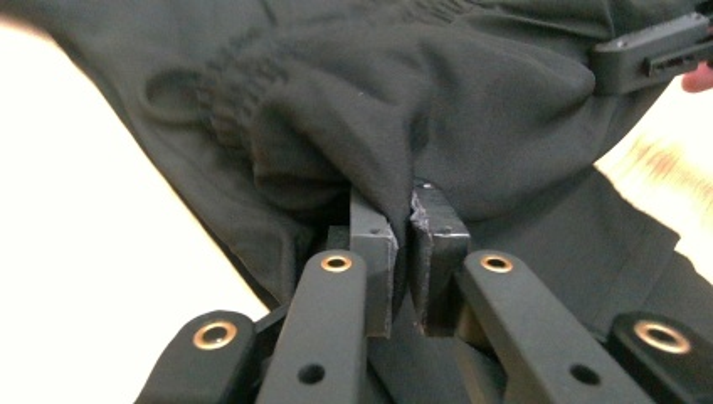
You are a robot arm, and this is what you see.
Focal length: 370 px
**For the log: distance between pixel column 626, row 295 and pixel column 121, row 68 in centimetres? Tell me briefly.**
Around 27.4cm.

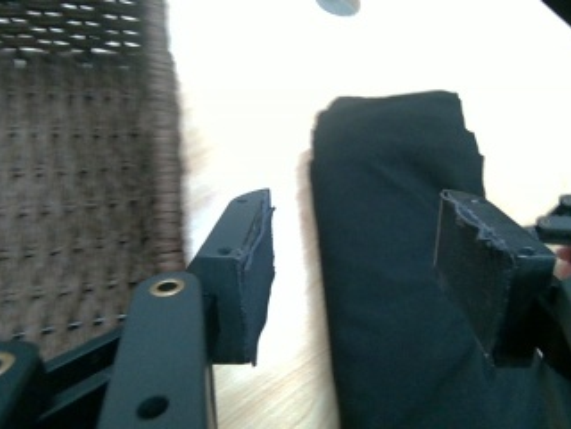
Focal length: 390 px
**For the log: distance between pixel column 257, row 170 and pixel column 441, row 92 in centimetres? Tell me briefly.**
Around 14.0cm.

